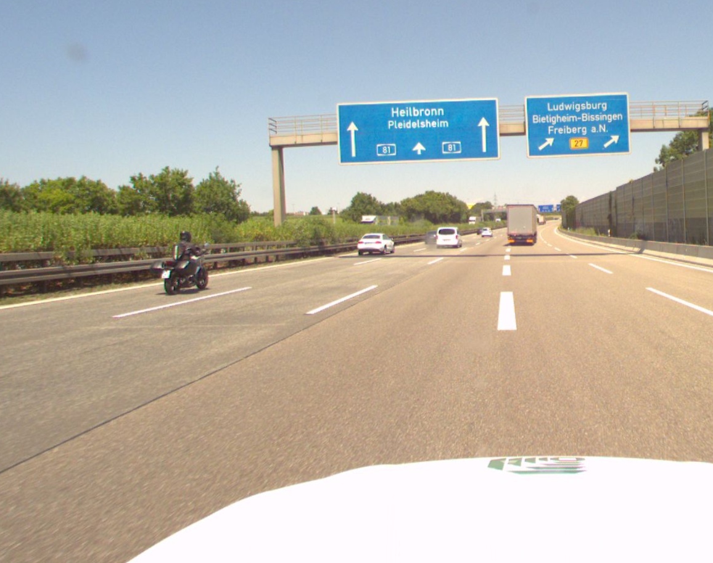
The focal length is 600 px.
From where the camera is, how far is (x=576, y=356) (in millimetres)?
6980

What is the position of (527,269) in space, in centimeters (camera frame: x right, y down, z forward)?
(687, -43, 2326)

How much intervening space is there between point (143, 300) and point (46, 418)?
401 inches

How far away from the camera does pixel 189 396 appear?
6326 mm

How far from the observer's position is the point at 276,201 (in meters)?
37.0

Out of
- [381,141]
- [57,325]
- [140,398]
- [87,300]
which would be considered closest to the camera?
[140,398]

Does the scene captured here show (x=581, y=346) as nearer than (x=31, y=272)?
Yes

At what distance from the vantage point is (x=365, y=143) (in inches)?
1377

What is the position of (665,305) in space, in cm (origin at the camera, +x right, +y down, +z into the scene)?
(616, 55, 1095)

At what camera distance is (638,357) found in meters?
6.70

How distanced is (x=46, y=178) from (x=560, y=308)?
52.2 meters

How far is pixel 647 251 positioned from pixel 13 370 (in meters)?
33.2

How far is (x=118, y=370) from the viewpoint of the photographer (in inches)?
308

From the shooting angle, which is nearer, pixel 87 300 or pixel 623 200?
pixel 87 300

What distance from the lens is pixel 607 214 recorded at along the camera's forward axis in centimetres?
6133

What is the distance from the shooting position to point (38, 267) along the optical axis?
59.5 ft

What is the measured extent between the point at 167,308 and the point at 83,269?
22.6 feet

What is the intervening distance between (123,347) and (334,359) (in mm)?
3228

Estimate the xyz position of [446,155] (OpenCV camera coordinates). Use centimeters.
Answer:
(526, -707, 3377)

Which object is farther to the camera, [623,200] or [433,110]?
[623,200]

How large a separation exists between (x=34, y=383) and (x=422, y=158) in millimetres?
28777

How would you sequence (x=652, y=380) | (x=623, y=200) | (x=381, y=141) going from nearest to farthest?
(x=652, y=380), (x=381, y=141), (x=623, y=200)

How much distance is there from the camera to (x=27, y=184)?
54.9m
